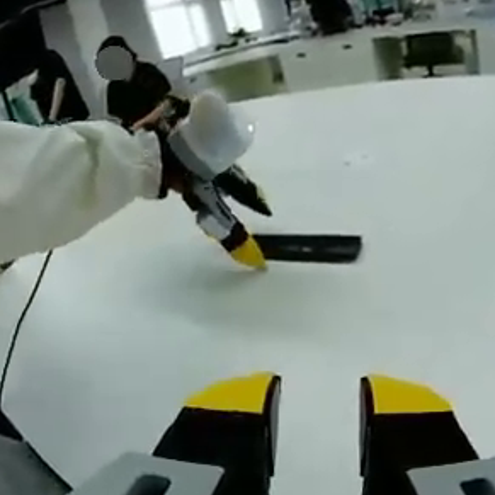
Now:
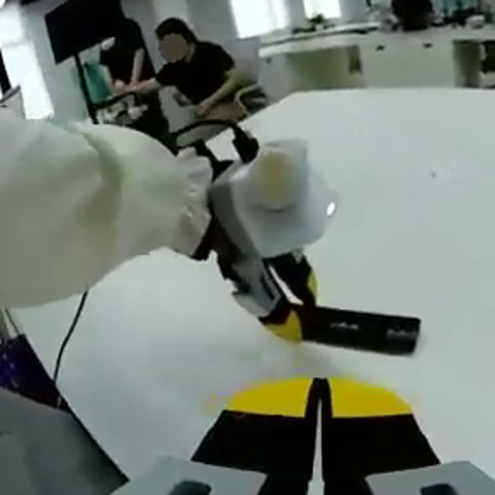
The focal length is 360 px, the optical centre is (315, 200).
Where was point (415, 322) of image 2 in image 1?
moved
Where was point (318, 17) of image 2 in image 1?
[240, 32]
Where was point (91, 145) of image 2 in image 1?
moved
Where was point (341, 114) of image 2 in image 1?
[260, 121]
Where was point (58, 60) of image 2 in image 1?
out of view
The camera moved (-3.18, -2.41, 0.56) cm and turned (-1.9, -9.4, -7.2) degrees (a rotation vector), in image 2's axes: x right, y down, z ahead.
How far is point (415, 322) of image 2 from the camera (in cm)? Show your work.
Match in image 1: it moved, so can't triangulate
Depth by eye: about 30.8 cm
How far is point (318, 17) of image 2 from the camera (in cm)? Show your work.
Match in image 1: (240, 32)
Lens distortion: too large to triangulate
Depth by eye: about 477.1 cm
